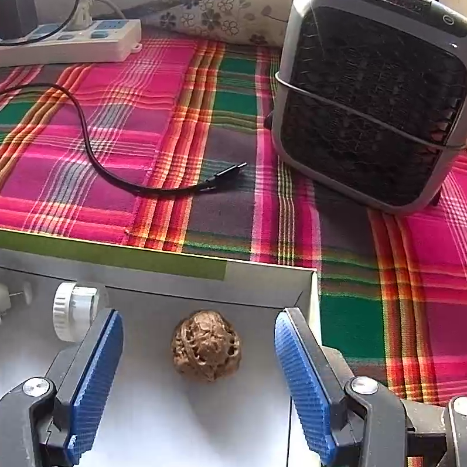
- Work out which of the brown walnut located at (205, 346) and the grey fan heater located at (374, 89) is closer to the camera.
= brown walnut
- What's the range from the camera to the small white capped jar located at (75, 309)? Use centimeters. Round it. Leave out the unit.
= 14
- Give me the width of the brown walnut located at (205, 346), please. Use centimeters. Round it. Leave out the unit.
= 3
